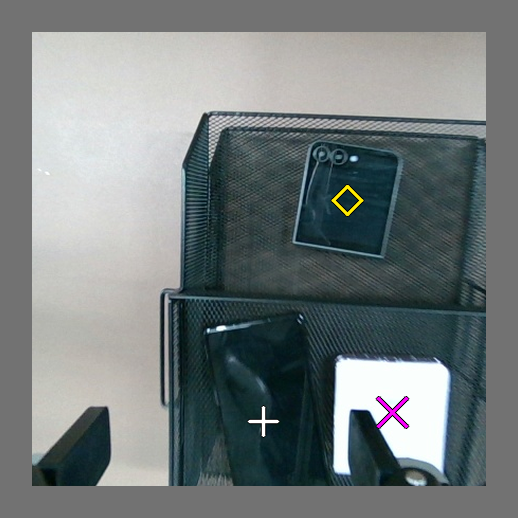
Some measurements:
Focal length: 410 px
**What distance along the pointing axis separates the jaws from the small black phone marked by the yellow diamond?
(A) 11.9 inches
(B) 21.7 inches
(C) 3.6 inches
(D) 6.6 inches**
D

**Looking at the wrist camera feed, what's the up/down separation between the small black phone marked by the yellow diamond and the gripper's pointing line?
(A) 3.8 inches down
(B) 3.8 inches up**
B

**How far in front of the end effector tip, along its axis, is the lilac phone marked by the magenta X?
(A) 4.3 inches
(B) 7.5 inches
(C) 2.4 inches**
A

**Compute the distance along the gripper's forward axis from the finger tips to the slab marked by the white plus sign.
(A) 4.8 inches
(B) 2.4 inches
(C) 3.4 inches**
A

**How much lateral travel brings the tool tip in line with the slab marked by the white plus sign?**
0.6 inches right

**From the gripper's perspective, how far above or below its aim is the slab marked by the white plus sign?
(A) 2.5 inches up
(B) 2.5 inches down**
B

